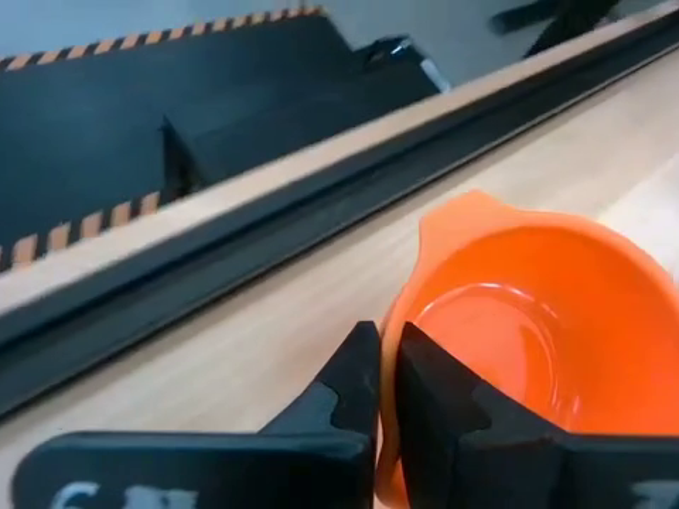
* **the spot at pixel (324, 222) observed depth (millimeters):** 155
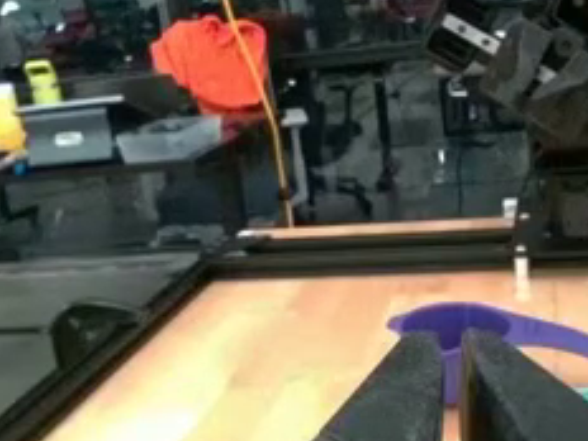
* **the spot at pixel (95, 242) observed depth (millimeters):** 3911
